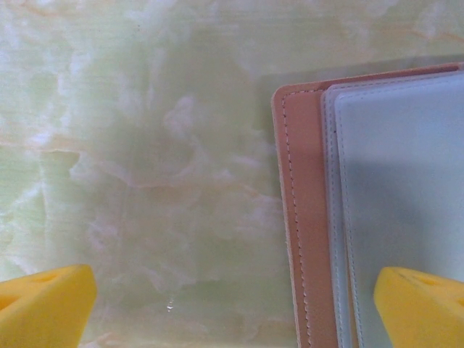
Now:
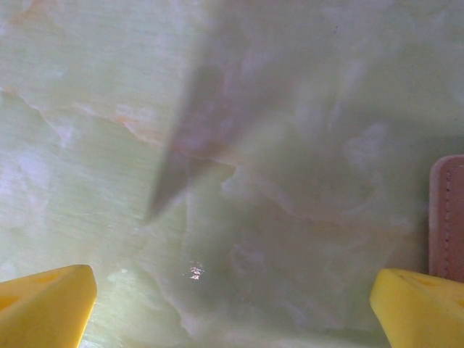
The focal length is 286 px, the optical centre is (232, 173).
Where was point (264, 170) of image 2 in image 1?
[103, 152]
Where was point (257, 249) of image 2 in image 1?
[110, 223]
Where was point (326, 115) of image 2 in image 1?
[144, 96]
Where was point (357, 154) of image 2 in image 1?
[175, 124]
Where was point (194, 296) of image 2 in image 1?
hidden
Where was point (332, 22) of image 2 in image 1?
[134, 22]
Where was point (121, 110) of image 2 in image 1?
out of view
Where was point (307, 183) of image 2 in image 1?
[140, 156]
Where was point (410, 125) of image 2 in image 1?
[211, 92]
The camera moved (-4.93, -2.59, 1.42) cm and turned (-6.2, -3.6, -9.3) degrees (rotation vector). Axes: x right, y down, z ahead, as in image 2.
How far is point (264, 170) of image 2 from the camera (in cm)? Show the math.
In image 1: (103, 152)
Lens distortion: small
Without the rotation = (103, 152) rotated by (6.2, 3.6, 9.3) degrees = (129, 102)
Shift in x = 129 - 264 = -135 px
Pixels from centre = 129 - 232 = -103 px
Depth = (focal length * move right - pixels from centre * move ahead) / shift = (286 * (-4.93) - (-103) * 1.42) / (-135) = (-1409.98 - (-146.26)) / (-135) = -1263.72 / (-135) = 9.4 cm
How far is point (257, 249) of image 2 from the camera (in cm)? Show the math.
In image 1: (110, 223)
Lens distortion: small
Without the rotation = (110, 223) rotated by (6.2, 3.6, 9.3) degrees = (128, 173)
Shift in x = 128 - 257 = -129 px
Pixels from centre = 128 - 232 = -104 px
Depth = (focal length * move right - pixels from centre * move ahead) / shift = (286 * (-4.93) - (-104) * 1.42) / (-129) = (-1409.98 - (-147.68)) / (-129) = -1262.3 / (-129) = 9.8 cm
